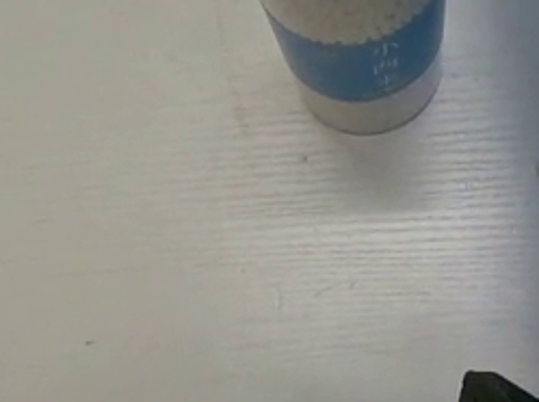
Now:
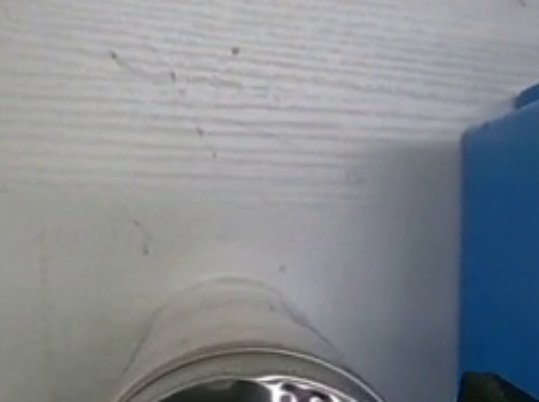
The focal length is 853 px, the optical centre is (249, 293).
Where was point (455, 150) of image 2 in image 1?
out of view
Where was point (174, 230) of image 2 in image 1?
out of view
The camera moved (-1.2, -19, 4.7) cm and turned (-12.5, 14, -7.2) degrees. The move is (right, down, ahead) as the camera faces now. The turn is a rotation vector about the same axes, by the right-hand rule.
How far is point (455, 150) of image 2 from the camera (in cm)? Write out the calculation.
Same point in image 1: out of view, so can't triangulate
Estimated depth ≈ 26.8 cm
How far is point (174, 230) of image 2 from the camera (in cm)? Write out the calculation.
Same point in image 1: out of view, so can't triangulate
Estimated depth ≈ 26.6 cm
